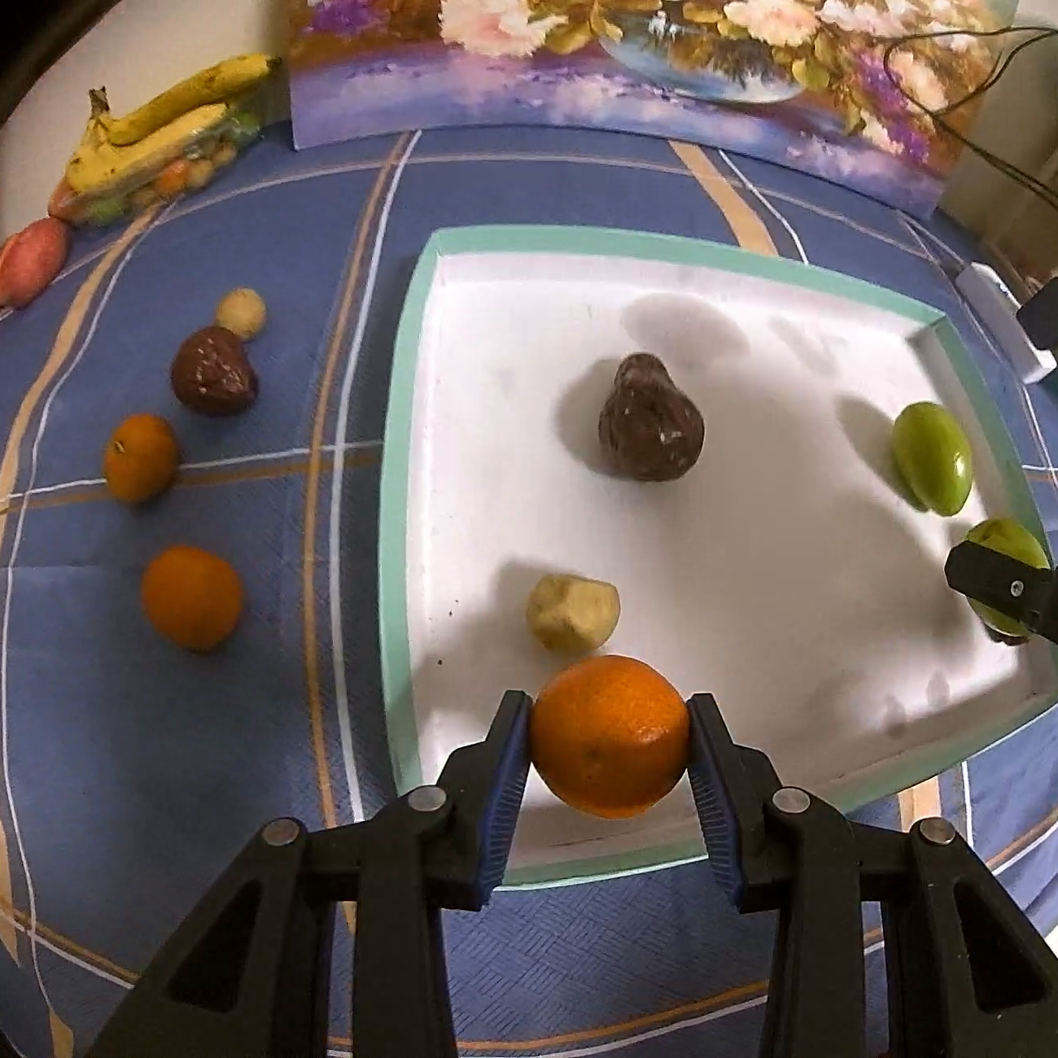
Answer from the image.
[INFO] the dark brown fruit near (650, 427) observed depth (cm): 14.7
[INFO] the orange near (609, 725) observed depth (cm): 10.0
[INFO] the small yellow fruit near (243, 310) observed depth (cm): 15.0
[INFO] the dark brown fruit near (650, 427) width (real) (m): 0.034
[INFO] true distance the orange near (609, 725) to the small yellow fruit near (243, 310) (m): 0.216
